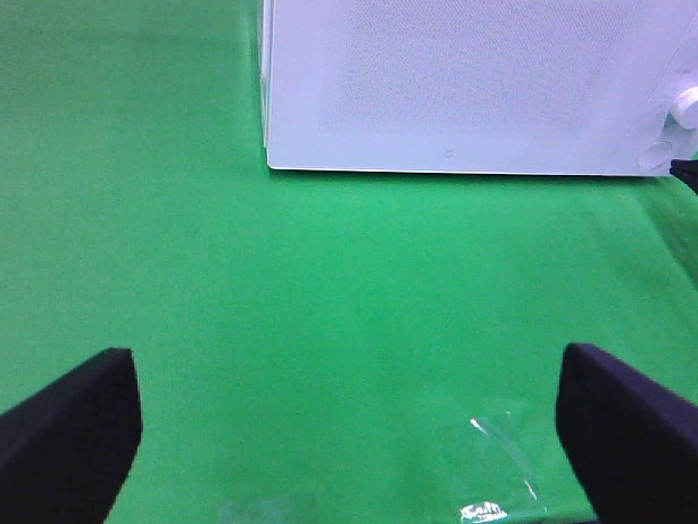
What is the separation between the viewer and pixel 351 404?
37.4 centimetres

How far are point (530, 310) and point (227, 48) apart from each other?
434mm

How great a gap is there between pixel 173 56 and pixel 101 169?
19.0cm

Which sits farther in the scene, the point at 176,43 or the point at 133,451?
the point at 176,43

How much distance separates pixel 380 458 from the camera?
0.35m

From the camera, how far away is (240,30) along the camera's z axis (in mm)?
653

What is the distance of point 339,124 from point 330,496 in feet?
0.91

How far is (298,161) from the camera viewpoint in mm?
483

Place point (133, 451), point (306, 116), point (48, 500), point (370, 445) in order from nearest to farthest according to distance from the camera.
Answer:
point (48, 500) < point (133, 451) < point (370, 445) < point (306, 116)

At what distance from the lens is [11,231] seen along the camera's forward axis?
430mm

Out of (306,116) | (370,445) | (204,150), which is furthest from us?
(204,150)

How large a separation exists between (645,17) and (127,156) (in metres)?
0.44

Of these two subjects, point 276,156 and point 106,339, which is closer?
point 106,339

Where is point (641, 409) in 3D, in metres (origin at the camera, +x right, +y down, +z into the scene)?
(0.047, 0.024, 0.093)

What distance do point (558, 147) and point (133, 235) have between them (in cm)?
37.4

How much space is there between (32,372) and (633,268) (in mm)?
465

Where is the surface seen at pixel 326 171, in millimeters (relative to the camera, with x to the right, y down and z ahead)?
(-20, -84, 515)

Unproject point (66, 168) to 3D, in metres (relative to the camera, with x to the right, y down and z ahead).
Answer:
(-0.240, -0.079, 0.479)

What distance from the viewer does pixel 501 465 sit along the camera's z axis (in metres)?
0.36

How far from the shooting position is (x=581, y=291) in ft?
1.52

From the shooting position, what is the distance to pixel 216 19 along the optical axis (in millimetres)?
662

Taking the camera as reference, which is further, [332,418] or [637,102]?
[637,102]

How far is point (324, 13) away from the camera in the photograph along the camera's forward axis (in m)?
0.38
